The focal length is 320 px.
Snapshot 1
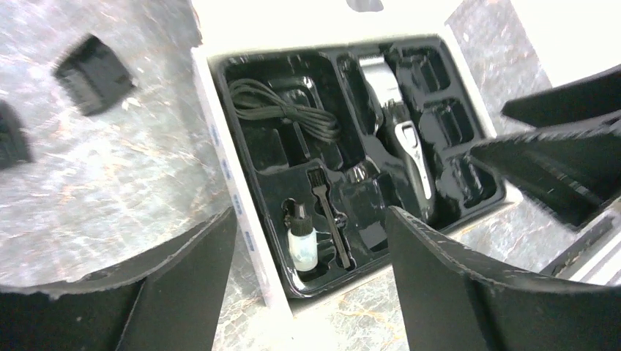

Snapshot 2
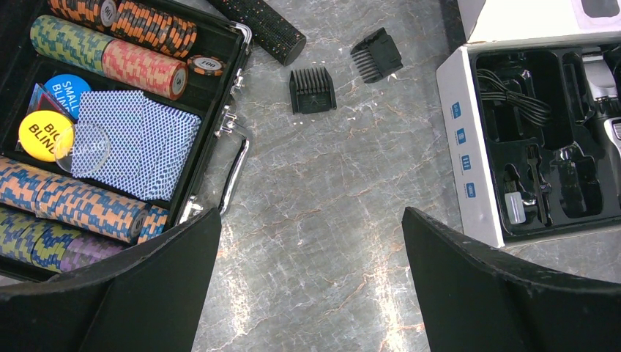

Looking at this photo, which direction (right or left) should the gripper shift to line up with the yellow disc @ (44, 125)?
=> left
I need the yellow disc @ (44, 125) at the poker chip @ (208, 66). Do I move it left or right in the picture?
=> right
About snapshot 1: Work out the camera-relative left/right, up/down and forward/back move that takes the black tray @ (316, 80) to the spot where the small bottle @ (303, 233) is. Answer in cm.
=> left 1.0cm, down 13.6cm, back 7.1cm
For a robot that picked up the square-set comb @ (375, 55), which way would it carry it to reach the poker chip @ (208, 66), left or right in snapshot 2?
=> left
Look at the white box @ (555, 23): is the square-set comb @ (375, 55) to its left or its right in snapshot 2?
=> left
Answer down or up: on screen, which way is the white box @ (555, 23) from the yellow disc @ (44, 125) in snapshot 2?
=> up
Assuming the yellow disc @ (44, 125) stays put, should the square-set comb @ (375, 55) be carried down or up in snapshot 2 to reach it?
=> down
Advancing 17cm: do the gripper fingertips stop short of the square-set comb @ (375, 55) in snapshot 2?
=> yes
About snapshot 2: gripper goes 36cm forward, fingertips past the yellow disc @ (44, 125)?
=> yes
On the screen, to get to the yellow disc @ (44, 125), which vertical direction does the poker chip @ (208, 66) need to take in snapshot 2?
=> down
